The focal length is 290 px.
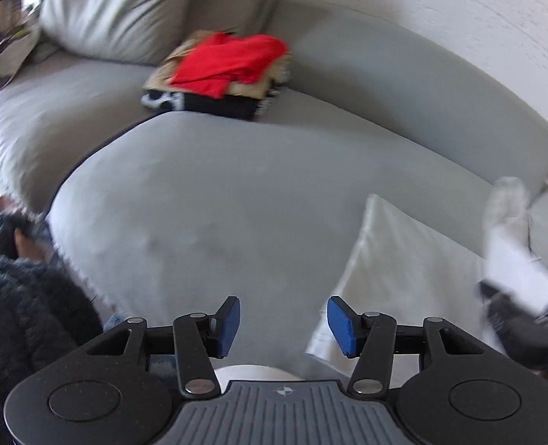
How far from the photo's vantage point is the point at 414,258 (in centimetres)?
34.1

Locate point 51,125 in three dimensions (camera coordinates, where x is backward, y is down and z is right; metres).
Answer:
(-0.421, -0.198, -0.449)

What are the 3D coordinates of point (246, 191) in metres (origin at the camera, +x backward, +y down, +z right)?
(-0.371, -0.040, -0.036)

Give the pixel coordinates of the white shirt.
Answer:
[408,268]

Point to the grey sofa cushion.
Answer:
[223,210]

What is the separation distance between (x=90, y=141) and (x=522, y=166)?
997 millimetres

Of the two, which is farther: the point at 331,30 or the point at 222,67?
the point at 331,30

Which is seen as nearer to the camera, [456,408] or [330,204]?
[456,408]

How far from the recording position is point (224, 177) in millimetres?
385

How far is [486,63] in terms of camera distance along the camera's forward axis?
54.3 centimetres

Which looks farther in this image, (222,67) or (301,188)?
(222,67)

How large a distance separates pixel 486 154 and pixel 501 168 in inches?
2.25

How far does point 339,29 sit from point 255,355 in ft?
2.487

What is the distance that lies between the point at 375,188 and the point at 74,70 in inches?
34.95

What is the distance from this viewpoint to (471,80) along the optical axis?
20.73 inches

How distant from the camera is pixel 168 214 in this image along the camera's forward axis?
310 millimetres

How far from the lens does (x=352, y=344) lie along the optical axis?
3.71 inches

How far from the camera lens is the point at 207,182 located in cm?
36.8

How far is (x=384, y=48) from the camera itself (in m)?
0.591
